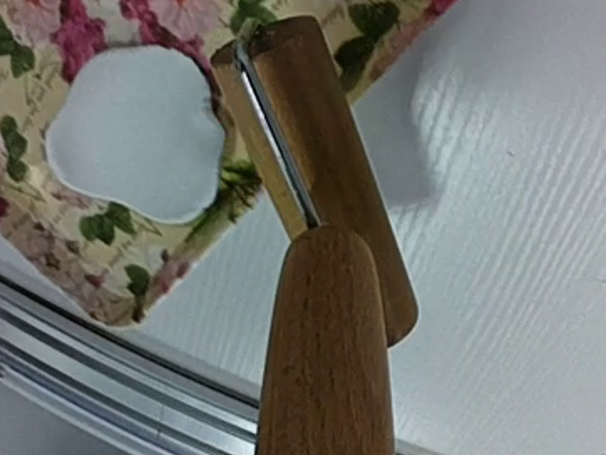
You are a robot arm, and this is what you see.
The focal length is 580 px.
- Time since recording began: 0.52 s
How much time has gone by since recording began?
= 0.52 s
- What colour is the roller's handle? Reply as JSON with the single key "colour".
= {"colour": "brown"}
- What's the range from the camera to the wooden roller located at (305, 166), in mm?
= 141
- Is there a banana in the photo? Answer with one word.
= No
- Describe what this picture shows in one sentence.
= A wooden roller with a wooden handle and a metal rod is held over a white surface, beside a floral-patterned mat with a flat white piece lying on it.
